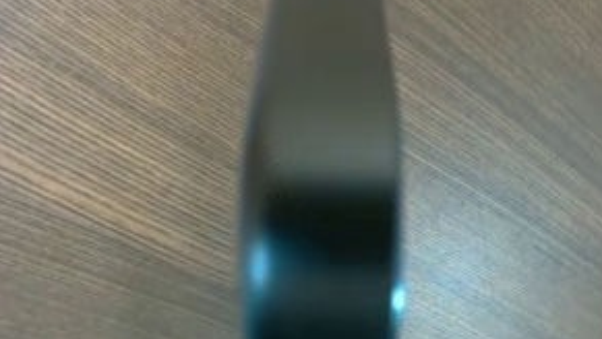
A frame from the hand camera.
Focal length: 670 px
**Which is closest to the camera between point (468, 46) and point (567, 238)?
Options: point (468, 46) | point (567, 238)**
point (468, 46)

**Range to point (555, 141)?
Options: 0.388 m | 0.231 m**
0.388 m

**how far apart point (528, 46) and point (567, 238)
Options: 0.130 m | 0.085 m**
0.130 m

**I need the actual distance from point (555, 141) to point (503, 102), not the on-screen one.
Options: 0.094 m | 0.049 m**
0.049 m

